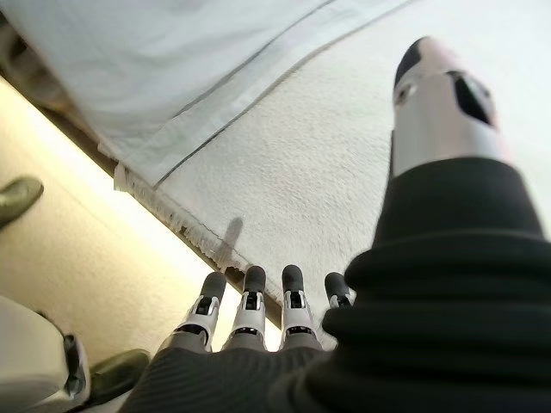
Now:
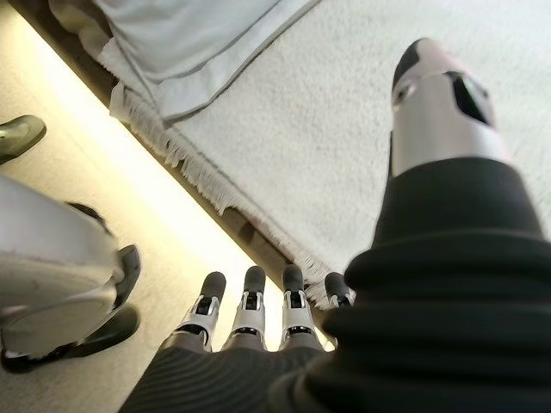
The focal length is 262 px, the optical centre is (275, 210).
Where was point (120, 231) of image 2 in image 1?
[127, 281]
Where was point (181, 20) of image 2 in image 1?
[177, 115]
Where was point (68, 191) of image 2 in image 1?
[73, 245]
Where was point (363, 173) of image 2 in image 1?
[343, 237]
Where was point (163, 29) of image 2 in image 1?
[161, 123]
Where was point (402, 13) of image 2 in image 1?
[366, 104]
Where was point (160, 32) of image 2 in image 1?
[159, 125]
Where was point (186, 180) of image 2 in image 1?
[189, 242]
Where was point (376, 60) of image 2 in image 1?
[347, 145]
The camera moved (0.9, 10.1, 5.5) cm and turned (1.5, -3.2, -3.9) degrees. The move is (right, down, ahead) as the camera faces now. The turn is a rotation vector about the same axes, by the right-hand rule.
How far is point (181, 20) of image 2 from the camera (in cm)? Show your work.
Match in image 1: (177, 115)
Lens distortion: small
With the camera's turn undone = (177, 115) rotated by (-1.5, 3.2, 3.9) degrees = (200, 119)
Disparity in y = 119 − 20 = 99 px
Pixels from centre = 119 − 210 = -91 px
Depth = (focal length × move down − pixels from centre × move ahead) / disparity = (262 × 10.1 − (-91) × 5.5) / 99 = (2646.2 − (-500.5)) / 99 = 3146.7 / 99 = 31.8 cm
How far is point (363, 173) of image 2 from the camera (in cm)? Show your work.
Match in image 1: (343, 237)
Lens distortion: small
With the camera's turn undone = (343, 237) rotated by (-1.5, 3.2, 3.9) degrees = (357, 250)
Disparity in y = 250 − 173 = 77 px
Pixels from centre = 250 − 210 = 40 px
Depth = (focal length × move down − pixels from centre × move ahead) / disparity = (262 × 10.1 − 40 × 5.5) / 77 = (2646.2 − 220) / 77 = 2426.2 / 77 = 31.5 cm
